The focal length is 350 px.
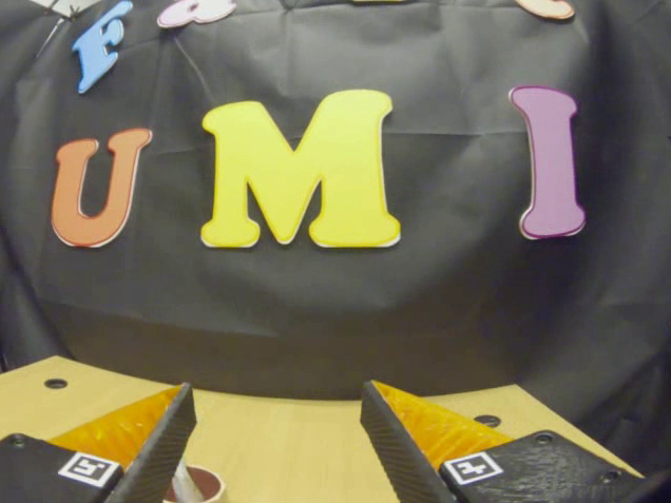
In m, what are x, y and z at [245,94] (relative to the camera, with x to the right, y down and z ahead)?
(-0.176, -0.369, 0.611)

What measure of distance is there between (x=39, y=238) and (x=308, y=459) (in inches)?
33.40

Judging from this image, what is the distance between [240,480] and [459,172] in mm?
649

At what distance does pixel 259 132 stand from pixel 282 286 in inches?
13.27

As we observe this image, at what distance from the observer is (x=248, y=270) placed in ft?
1.991

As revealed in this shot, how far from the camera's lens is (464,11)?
53.2 centimetres

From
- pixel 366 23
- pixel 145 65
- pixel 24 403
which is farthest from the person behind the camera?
pixel 145 65

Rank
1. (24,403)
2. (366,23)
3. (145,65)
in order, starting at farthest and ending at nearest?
(145,65) > (366,23) > (24,403)

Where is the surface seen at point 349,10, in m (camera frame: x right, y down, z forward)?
(0.061, -0.611, 0.579)

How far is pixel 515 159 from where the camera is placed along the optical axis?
1.712 ft

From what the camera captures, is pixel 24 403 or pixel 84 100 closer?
pixel 24 403

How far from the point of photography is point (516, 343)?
601 millimetres

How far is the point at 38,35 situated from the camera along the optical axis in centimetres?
60.1

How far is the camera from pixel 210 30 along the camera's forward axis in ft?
2.025

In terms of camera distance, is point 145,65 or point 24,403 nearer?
point 24,403

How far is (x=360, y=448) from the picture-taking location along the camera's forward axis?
1.531 feet

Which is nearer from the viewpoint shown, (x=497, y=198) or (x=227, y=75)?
(x=497, y=198)

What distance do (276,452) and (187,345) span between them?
0.305m

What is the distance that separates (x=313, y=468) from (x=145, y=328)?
0.455 metres

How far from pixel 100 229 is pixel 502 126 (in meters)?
0.864

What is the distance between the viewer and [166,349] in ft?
2.002

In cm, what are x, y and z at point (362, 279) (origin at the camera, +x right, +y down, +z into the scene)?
(4.8, 5.6, 58.5)

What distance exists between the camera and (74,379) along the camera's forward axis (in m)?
0.550
